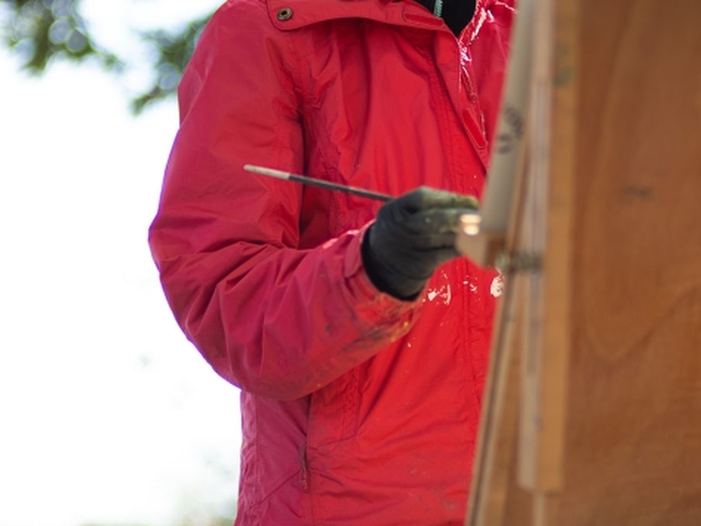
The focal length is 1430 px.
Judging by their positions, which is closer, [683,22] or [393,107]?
[683,22]

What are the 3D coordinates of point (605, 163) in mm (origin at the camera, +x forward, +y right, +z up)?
(1268, 228, 89)

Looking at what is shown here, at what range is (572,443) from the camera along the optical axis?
134cm

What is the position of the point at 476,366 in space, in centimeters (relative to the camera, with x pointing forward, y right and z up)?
(169, 15, -12)

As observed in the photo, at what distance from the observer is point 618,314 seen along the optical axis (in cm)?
133

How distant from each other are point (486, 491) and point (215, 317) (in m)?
0.39

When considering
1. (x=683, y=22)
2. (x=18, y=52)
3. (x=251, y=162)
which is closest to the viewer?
(x=683, y=22)

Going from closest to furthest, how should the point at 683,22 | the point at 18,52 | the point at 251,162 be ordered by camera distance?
1. the point at 683,22
2. the point at 251,162
3. the point at 18,52

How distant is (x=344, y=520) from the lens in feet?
5.28

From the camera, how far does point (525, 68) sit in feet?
4.05

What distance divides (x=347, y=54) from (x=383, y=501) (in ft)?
1.76

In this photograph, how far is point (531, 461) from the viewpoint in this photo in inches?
47.3

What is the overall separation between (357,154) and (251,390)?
12.7 inches

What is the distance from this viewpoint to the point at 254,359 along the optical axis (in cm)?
151

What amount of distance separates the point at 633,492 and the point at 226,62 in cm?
69

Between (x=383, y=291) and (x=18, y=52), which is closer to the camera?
(x=383, y=291)

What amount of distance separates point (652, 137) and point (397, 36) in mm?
556

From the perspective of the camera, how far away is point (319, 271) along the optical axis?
147cm

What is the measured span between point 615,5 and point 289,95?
22.4 inches

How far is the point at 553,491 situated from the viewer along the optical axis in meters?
1.20

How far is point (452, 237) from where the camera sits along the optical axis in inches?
54.2

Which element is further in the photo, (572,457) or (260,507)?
(260,507)

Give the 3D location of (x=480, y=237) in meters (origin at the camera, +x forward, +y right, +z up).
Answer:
(1.29, 0.12, 0.02)
